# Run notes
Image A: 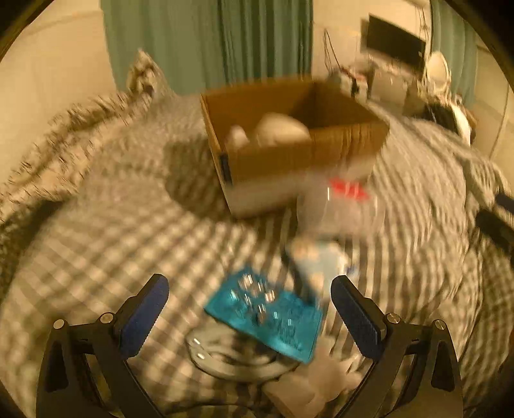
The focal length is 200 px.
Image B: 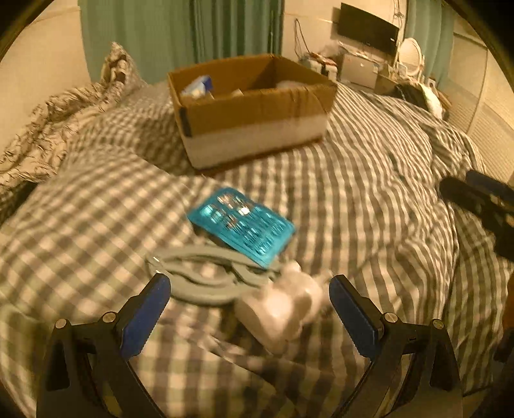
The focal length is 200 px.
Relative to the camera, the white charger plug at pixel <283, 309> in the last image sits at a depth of 118 mm.
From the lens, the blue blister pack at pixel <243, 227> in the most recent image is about 189 mm away.
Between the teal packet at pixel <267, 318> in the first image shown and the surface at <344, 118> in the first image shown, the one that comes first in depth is the teal packet at pixel <267, 318> in the first image shown.
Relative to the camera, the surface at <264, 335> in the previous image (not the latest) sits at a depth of 134 mm.
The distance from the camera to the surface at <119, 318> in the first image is 62 mm.
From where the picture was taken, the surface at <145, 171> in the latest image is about 193 mm away.
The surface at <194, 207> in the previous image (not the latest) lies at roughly 240 mm from the camera.
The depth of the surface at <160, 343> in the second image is 90 mm.
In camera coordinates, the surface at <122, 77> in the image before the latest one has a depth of 527 mm.
